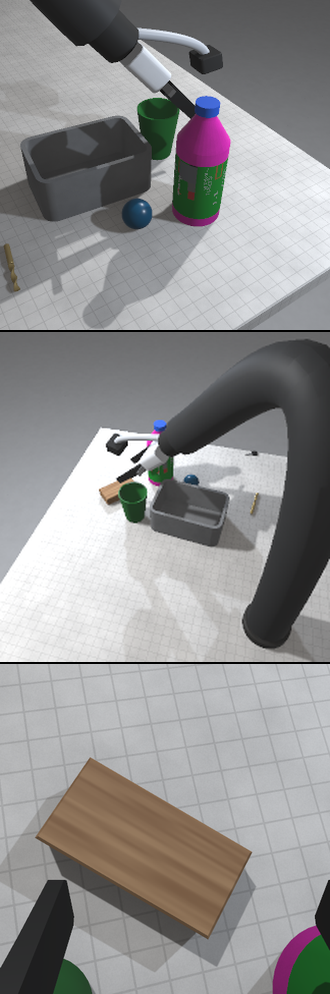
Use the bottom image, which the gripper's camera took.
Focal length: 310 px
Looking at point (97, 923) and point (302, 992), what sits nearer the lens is point (302, 992).
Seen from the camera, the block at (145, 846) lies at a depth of 5.6 inches.
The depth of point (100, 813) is 5.6 inches.
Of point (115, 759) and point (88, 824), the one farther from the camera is point (115, 759).
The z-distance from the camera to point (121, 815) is 5.6 inches.
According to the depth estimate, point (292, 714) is 7.5 inches from the camera.
